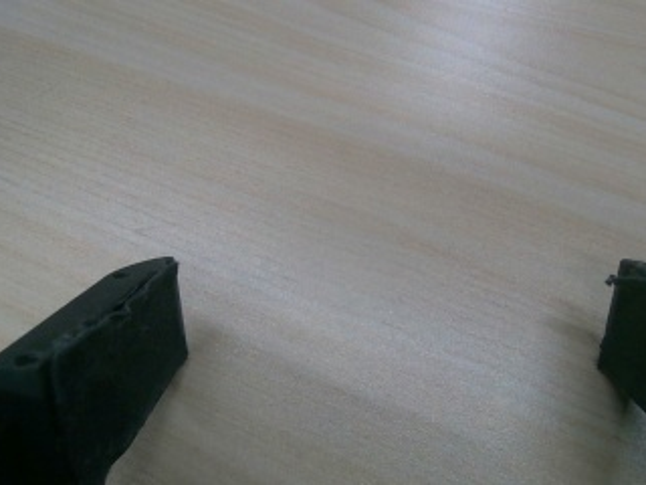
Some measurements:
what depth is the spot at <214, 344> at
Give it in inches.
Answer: 4.0 in
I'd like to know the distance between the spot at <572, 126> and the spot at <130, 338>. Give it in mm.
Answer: 128 mm
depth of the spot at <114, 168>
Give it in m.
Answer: 0.125 m
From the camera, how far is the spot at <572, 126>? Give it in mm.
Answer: 126 mm
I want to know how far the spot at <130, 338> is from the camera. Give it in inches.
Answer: 2.7 in
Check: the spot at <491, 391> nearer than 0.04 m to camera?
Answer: No
